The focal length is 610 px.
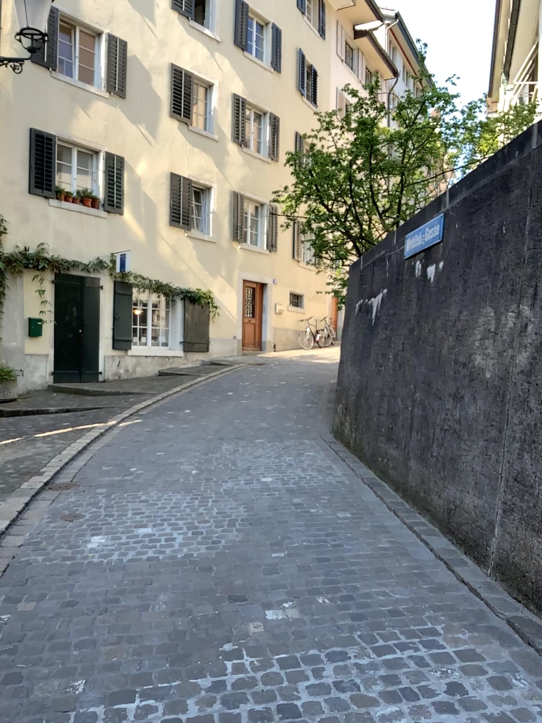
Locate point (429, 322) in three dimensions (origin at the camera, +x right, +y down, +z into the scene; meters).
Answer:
(1.18, -0.28, 4.55)

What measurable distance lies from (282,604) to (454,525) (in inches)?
52.8

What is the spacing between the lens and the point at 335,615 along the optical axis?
111 inches

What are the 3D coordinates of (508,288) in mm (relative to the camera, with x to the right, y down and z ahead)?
(1335, -403, 3426)

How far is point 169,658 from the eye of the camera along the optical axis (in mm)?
2453

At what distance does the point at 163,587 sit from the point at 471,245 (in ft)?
9.19

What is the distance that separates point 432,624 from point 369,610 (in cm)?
29

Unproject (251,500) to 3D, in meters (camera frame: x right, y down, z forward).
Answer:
(-0.16, 1.09, 4.69)

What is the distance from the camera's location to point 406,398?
4863 millimetres

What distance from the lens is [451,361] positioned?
13.3ft

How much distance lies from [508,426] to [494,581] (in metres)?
0.80

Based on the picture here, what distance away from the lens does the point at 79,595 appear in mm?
3031

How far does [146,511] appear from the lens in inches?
173

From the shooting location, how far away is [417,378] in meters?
4.66

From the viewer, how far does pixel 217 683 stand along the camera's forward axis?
2.28 meters

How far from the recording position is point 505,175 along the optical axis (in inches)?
139

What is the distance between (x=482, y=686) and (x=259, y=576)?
1313 millimetres

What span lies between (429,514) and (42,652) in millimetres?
2608
